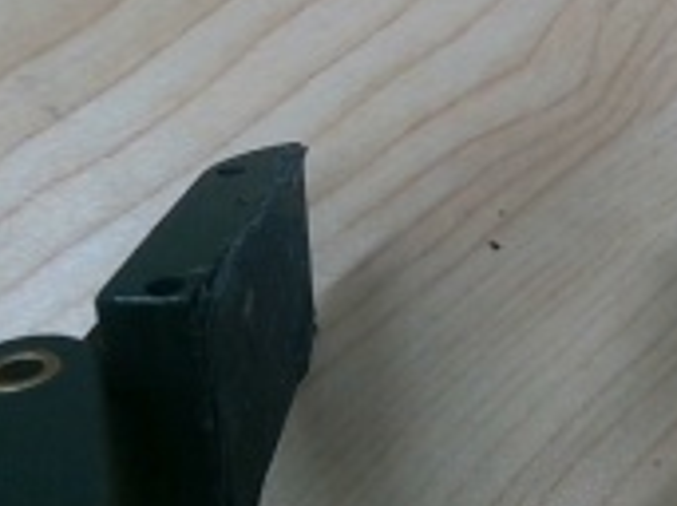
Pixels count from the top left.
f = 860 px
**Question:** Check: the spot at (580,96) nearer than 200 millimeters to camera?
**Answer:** Yes.

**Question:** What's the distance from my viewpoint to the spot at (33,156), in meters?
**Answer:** Around 0.127 meters.

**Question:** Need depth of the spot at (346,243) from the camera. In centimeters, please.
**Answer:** Around 11.5 centimeters.

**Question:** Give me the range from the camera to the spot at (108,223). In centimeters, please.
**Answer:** Around 12.1 centimeters.

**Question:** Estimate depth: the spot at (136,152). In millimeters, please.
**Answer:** Around 125 millimeters.

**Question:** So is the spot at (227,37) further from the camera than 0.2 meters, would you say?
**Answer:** No.

